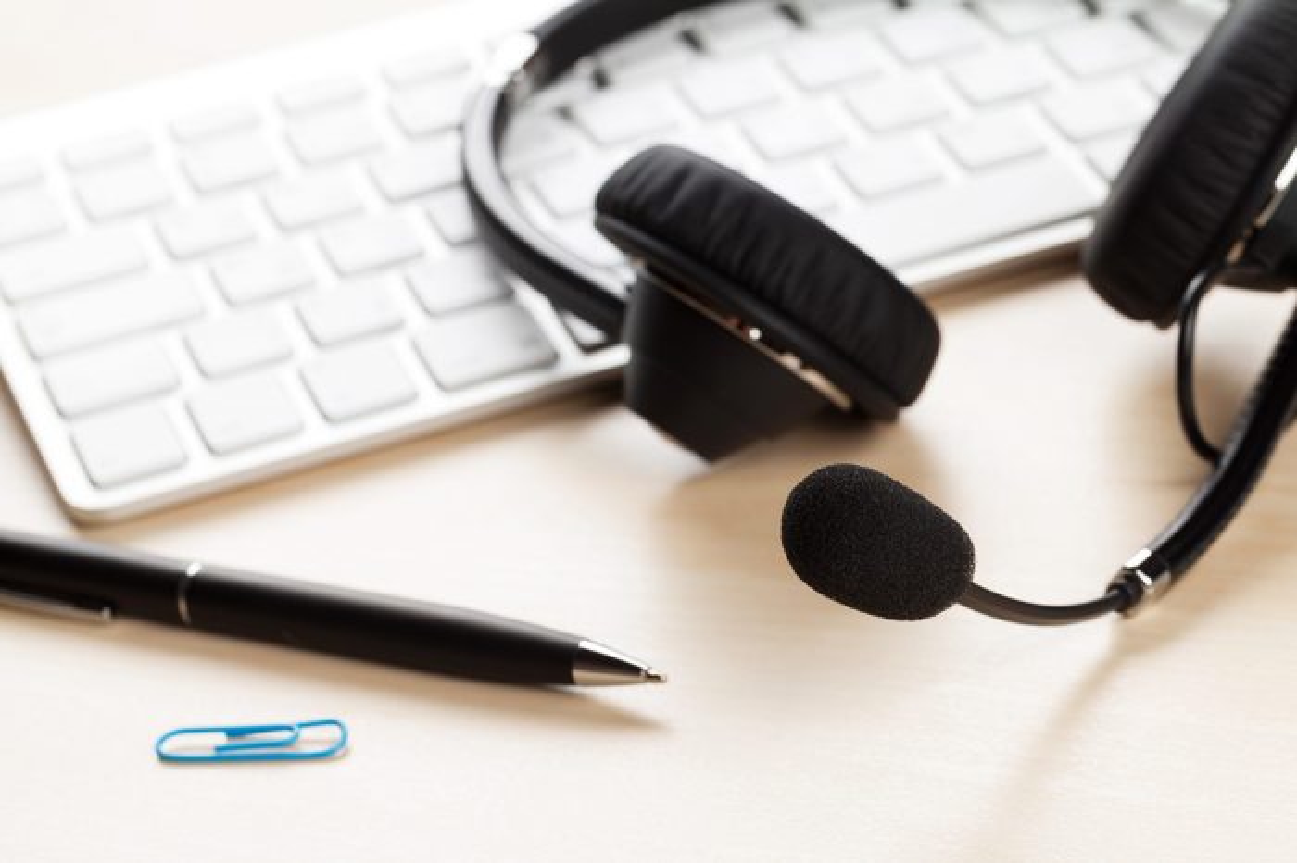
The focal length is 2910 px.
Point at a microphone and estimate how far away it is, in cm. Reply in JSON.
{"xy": [901, 554], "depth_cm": 40.5}
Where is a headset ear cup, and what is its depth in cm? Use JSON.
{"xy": [769, 276], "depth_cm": 44.6}
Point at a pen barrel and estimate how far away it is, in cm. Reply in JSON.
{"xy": [378, 626], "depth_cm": 44.2}
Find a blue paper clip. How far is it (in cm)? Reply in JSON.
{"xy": [249, 743], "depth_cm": 43.1}
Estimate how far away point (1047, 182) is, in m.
0.522
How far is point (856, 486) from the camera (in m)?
0.407
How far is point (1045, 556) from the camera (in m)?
0.465
